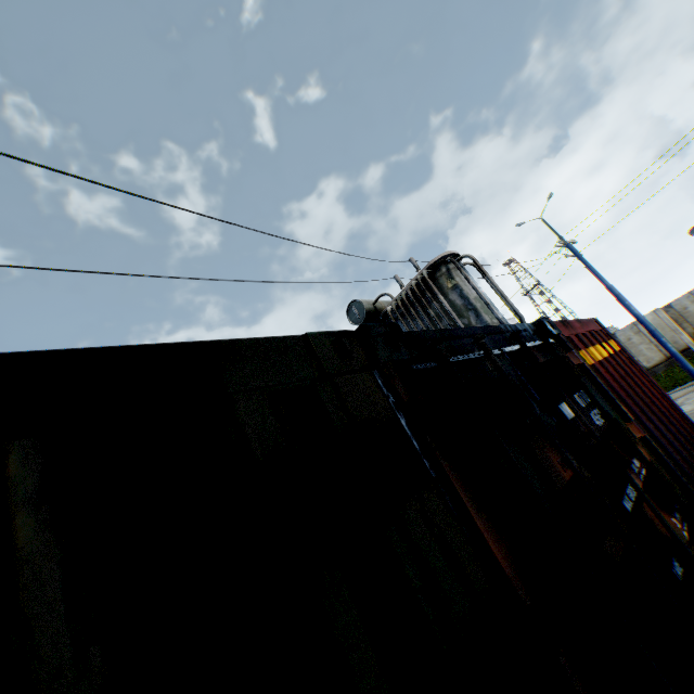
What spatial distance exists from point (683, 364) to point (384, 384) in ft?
61.1

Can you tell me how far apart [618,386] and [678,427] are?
1.10m

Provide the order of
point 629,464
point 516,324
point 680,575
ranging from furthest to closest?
point 516,324 → point 629,464 → point 680,575

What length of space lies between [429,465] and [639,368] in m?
5.04

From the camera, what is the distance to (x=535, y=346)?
108 inches

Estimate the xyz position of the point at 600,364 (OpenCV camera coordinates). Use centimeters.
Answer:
(270, 19, 370)

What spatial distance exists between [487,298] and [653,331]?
37.0ft

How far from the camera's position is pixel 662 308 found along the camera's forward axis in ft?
78.1

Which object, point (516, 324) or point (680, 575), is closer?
point (680, 575)

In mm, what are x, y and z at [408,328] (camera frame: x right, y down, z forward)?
(1588, -492, 8992)

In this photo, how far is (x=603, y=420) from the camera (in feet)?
8.54

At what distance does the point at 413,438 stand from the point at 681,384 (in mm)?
20703

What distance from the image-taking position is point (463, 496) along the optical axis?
1164 millimetres

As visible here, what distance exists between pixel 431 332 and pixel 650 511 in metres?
1.73

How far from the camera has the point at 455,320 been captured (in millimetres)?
8008

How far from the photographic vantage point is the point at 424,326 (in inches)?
340

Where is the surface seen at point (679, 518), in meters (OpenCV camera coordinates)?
(2.20, 1.14, 2.30)

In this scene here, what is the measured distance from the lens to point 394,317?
993cm

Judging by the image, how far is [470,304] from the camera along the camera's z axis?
840 centimetres

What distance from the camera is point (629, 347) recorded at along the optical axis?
22.6 m

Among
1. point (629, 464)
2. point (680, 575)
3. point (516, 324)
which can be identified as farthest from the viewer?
point (516, 324)
